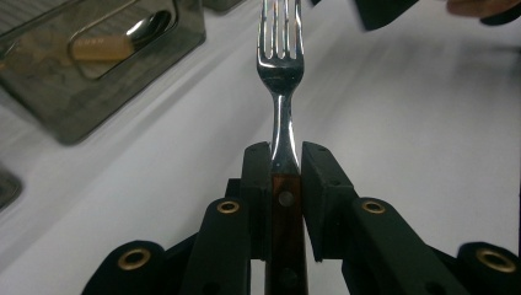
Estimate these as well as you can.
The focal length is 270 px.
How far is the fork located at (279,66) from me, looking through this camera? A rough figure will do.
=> roughly 4 inches
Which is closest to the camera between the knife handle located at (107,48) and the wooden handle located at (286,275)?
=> the wooden handle
